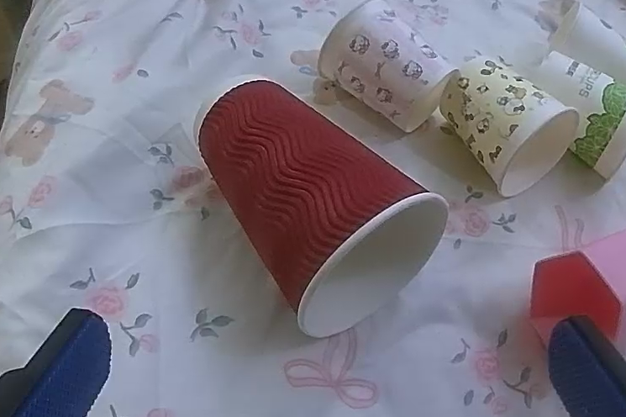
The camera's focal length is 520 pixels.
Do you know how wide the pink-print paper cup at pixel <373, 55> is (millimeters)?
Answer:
77
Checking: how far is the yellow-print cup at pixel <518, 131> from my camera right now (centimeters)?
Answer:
27.7
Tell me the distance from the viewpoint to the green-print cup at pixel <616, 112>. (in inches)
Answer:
11.7
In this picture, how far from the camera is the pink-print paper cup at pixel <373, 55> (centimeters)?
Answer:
30.6
